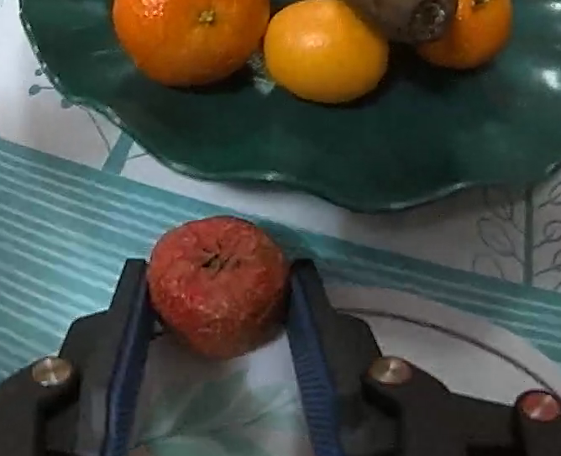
Question: Identify the one closer to the camera: the point at (x=174, y=59) or the point at (x=6, y=26). Format: JSON
Answer: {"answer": "point at (x=174, y=59)"}

Question: delta depth the point at (x=355, y=105) vs the point at (x=102, y=282) in centimetres? Format: JSON
Answer: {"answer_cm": 2.3}

Question: How far is the point at (x=355, y=105) to the point at (x=126, y=234) in centimetres? Format: JSON
Answer: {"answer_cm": 7.9}

Question: Find the depth of the point at (x=231, y=248). In centimetres, please. Format: JSON
Answer: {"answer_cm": 11.0}

Question: Camera-to-point at (x=102, y=302) range in centimetres? Format: JSON
Answer: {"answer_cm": 12.9}

Question: How far back from the lens is the point at (x=126, y=234) in centimetres? Format: JSON
Answer: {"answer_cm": 13.8}

Question: Measure how far the point at (x=174, y=59) and the point at (x=102, y=282) are from each other. In centimetres, please. Format: JSON
Answer: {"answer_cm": 6.4}

